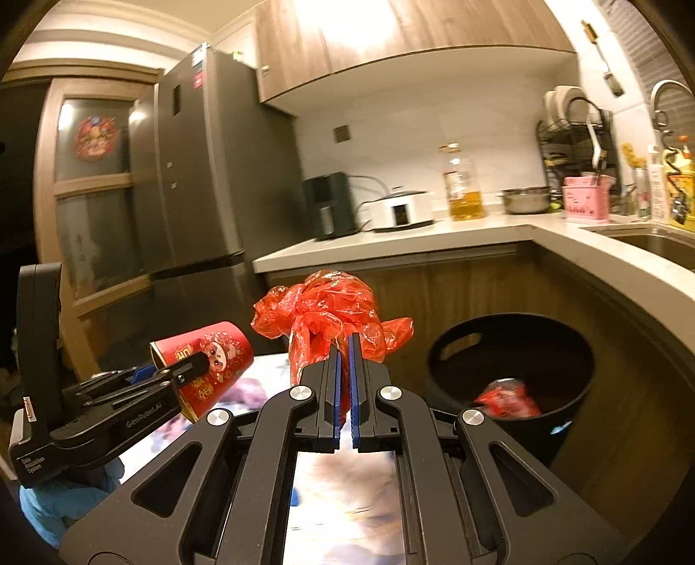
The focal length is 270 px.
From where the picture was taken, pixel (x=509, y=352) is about 352 millimeters away.
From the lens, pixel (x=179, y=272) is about 1011 millimeters away.
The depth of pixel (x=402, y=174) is 1244 millimeters.
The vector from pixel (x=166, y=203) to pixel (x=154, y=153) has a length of 271 millimeters.
